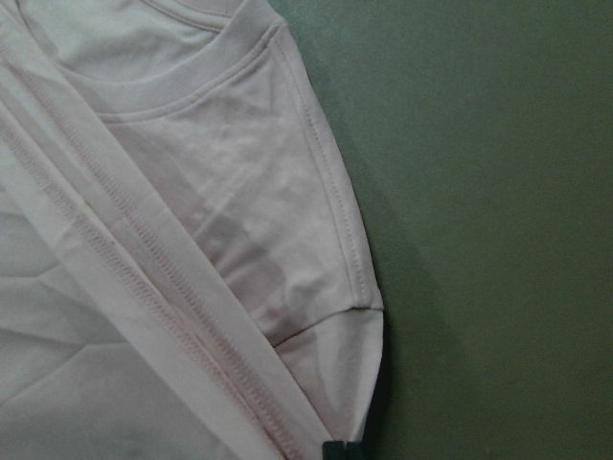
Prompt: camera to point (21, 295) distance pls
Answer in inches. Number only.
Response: 8.2

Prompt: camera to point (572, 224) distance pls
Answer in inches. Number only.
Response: 7.0

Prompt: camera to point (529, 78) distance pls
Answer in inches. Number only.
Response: 7.4

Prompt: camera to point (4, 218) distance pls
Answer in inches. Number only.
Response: 8.4

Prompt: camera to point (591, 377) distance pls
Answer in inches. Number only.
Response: 6.7

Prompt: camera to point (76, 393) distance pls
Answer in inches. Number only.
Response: 7.8

